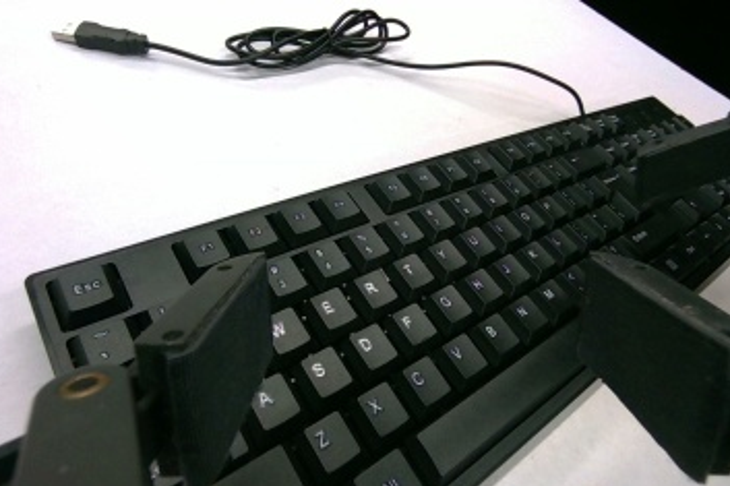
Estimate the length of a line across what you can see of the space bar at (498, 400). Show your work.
Physical size ≈ 1.6 cm
Edges: (486, 385), (516, 422)
Size in pixels = √((516 - 486)² + (422 - 385)²) = 48 px
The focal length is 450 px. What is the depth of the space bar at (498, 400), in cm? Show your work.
Depth = focal length · physical size / size in pixels = 450 · 1.6 / 48 = 15.0 cm
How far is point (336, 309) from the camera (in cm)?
15.9
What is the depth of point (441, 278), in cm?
18.5
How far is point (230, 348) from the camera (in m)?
0.082
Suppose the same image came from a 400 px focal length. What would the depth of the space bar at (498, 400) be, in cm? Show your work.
Depth = focal length · physical size / size in pixels = 400 · 1.6 / 48 = 13.3 cm
